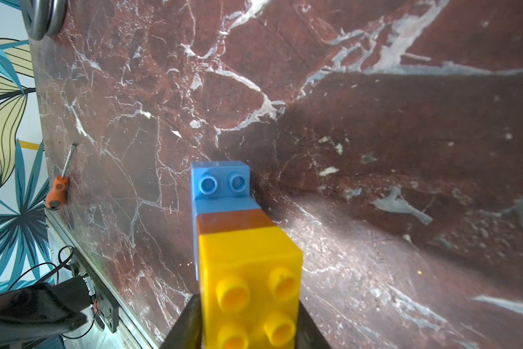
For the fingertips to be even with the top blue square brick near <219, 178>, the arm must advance 3.8 cm.
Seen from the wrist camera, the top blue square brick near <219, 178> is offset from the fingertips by 1.3 cm to the left.
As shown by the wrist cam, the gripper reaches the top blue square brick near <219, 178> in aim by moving up.
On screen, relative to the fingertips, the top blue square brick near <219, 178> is higher.
